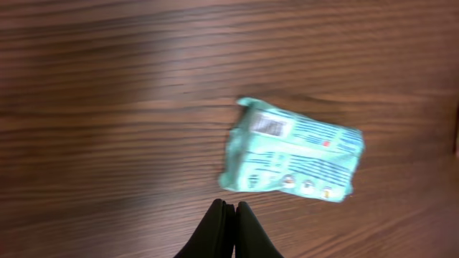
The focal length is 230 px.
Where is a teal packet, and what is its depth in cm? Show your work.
Pixel: (294, 153)
Endpoints: (229, 141), (353, 172)
Span in the image = sqrt((353 - 229)^2 + (172 - 141)^2) = 128 px
True span: about 11.6 cm
Distance from the camera = focal length * true span / span in the image = 230 * 11.6 / 128 = 20.8 cm
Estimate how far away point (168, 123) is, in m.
0.177
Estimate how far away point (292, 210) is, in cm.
24.0
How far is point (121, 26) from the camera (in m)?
0.152
